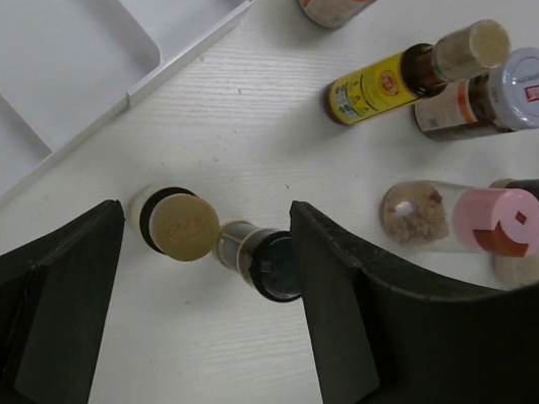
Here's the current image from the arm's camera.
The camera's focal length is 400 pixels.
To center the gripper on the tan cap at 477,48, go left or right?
Right.

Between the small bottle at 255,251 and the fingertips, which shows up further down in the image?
The small bottle at 255,251.

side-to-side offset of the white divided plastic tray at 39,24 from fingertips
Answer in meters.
Left: 0.131 m.

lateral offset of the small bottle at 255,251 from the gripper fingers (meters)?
Right: 0.026 m.

